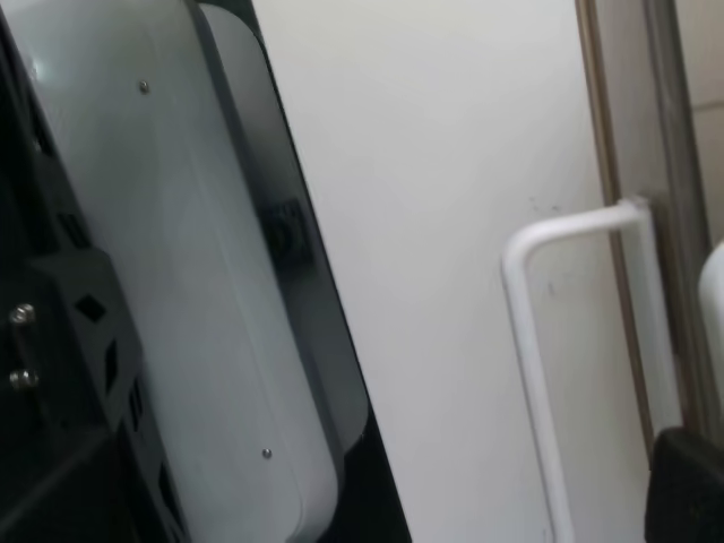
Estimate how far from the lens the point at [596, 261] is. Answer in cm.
31.6

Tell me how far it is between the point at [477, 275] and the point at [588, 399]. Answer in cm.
8.0

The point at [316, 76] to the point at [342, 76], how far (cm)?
1.2

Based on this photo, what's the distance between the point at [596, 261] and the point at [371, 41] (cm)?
14.2

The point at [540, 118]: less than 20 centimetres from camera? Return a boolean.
False

